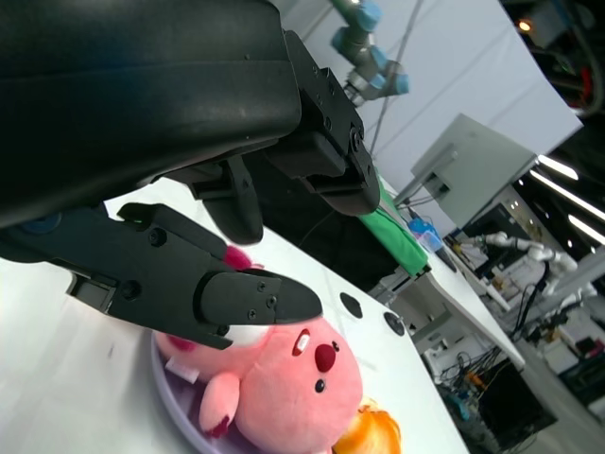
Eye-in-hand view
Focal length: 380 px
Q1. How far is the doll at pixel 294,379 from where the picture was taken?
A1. 10.9 inches

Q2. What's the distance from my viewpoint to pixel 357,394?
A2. 12.2 inches

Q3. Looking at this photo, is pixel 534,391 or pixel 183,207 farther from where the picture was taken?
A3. Pixel 534,391

